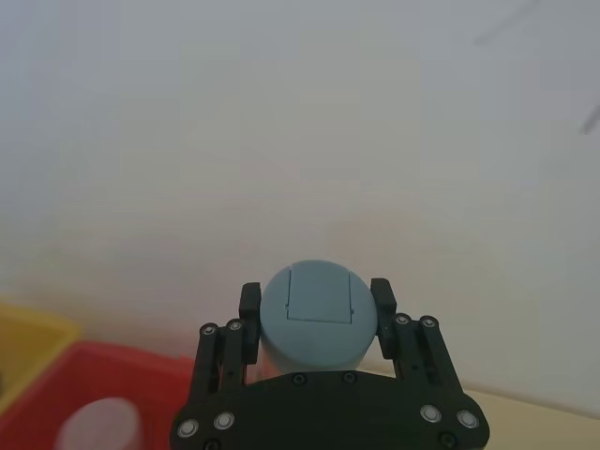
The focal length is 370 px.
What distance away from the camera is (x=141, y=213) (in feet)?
0.984

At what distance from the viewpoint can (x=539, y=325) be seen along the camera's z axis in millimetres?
247

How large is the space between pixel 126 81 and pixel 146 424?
0.941 feet

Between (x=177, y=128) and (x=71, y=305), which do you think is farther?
(x=71, y=305)

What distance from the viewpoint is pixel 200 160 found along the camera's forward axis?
0.255 metres

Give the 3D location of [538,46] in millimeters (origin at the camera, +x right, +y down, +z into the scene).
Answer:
(107, -81, 165)

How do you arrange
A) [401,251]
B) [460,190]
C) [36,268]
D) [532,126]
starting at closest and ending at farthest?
[532,126], [460,190], [401,251], [36,268]

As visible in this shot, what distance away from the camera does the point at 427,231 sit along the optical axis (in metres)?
0.233

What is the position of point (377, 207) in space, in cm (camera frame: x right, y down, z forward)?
(4.8, -1.1, 23.5)

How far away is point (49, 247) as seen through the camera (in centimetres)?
35.7

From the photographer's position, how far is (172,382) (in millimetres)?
309

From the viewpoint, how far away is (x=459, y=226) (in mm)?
225

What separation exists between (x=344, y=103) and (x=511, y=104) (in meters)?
0.084

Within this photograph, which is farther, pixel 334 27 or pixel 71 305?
pixel 71 305

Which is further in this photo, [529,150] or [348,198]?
[348,198]

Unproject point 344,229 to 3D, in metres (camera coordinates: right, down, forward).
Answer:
(0.029, 0.003, 0.250)

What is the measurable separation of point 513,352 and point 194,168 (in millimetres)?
264

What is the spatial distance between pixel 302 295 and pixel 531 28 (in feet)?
0.511

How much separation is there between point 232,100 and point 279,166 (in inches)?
1.95

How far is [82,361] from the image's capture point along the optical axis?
0.323m

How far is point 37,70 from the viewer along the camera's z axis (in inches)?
10.05

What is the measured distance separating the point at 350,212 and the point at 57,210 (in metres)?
0.266

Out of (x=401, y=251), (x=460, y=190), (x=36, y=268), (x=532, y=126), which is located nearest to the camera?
(x=532, y=126)
